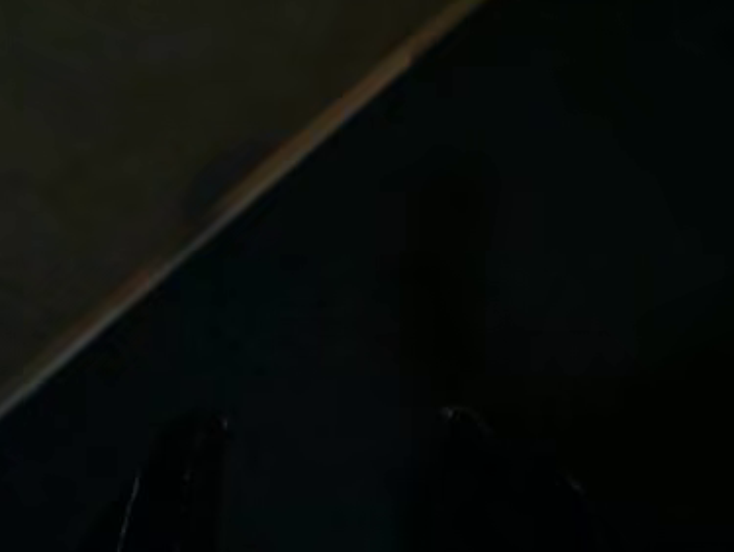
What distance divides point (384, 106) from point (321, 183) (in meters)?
0.094

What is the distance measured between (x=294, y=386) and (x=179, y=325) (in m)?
0.124

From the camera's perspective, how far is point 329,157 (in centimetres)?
76.6

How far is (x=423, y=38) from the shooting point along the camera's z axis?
75.5 centimetres

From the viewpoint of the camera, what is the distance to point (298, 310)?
733mm

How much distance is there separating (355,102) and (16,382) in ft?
1.323

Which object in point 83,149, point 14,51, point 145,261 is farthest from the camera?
point 145,261

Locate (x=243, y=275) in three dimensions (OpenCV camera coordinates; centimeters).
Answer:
(-11.6, -0.2, 74.3)

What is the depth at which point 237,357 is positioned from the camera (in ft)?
2.378

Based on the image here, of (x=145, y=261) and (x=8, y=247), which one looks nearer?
(x=8, y=247)

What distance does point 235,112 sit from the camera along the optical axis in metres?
0.566

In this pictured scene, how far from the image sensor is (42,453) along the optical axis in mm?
709

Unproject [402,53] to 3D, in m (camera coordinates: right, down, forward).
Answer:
(0.029, -0.197, 0.732)

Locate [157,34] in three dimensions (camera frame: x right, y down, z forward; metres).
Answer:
(-0.115, -0.133, 0.438)

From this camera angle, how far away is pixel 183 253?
74.6 cm

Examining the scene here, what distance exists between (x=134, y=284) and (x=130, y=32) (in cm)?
33.3

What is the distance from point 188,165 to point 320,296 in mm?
204

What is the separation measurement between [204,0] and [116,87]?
6.8cm

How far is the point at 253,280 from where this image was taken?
2.432ft

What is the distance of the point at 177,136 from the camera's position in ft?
1.755

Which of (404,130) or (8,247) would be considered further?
(404,130)

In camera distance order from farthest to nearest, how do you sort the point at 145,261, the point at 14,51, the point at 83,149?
the point at 145,261 > the point at 83,149 > the point at 14,51

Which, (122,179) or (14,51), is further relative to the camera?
(122,179)
